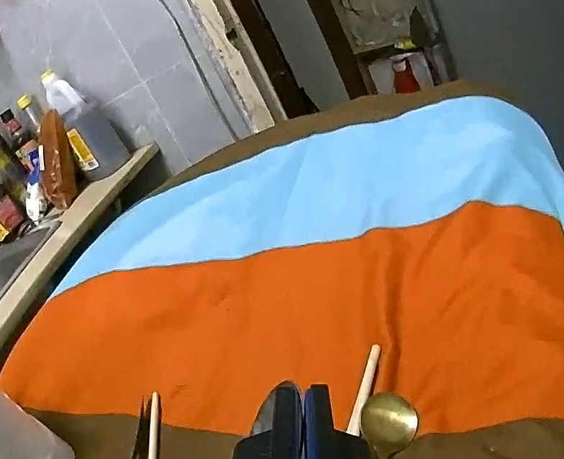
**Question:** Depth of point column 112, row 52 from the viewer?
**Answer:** The depth is 76.3 cm.

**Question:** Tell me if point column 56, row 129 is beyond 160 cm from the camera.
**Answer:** no

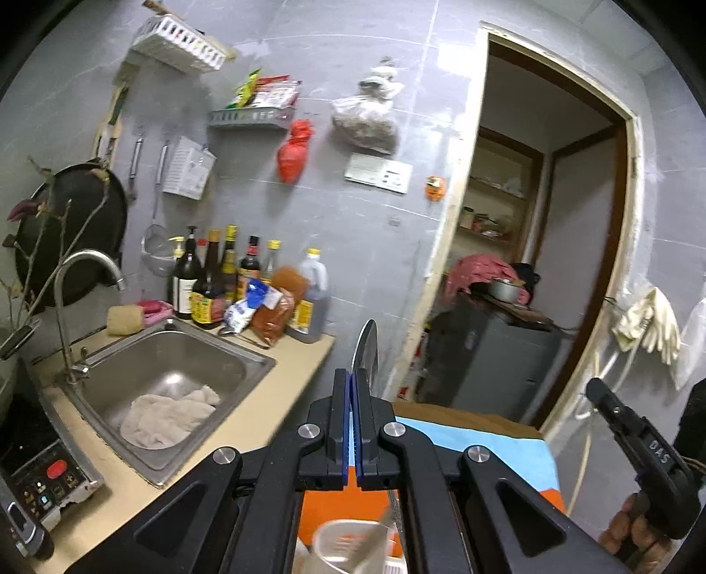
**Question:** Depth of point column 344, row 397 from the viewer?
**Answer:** The depth is 10.0 cm.

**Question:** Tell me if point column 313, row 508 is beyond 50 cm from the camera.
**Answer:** no

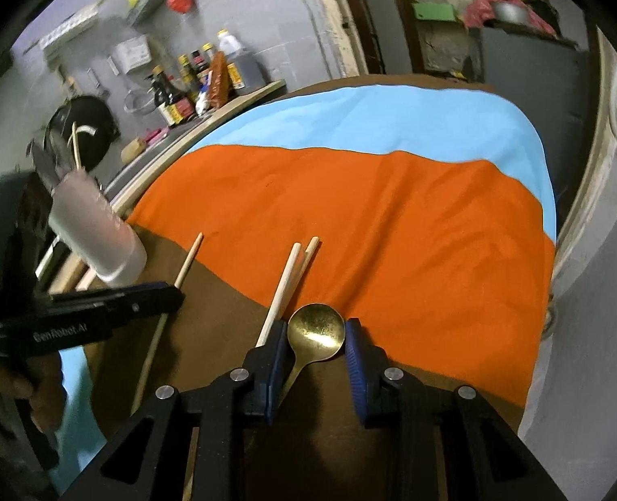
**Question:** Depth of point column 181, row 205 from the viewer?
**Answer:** The depth is 26.1 cm.

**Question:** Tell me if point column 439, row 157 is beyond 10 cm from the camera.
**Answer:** yes

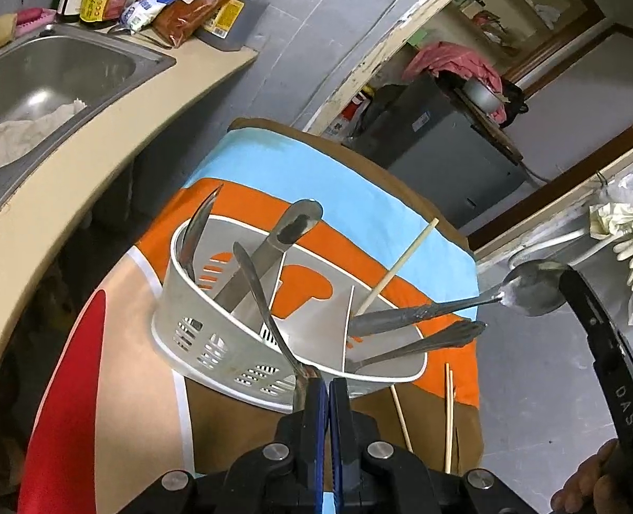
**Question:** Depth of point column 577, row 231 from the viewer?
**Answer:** The depth is 70.7 cm.

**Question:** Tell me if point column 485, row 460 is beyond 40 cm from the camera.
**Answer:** yes

